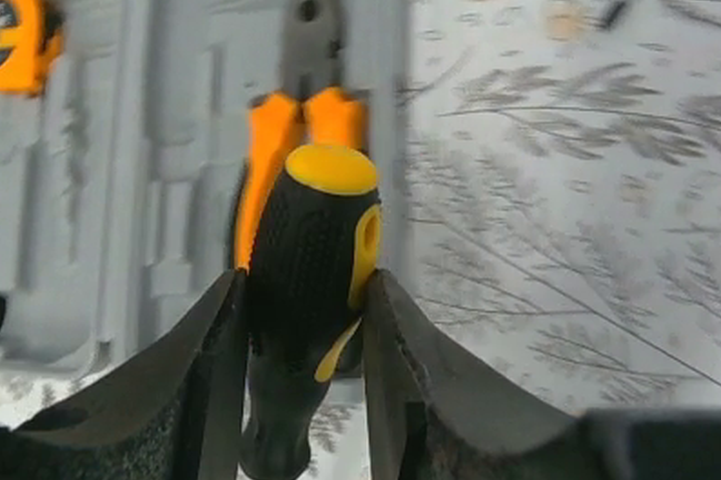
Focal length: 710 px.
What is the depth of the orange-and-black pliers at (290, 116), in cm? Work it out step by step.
True size ≈ 4.8 cm
Edge pixels: (249, 110), (366, 128)
Size in pixels = √((366 − 249)² + (128 − 110)²) = 118 px
Depth = focal length × true size / size in pixels = 710 × 4.8 / 118 = 28.9 cm
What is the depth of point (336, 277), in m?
0.133
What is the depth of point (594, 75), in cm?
25.9
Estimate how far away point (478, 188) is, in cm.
26.9
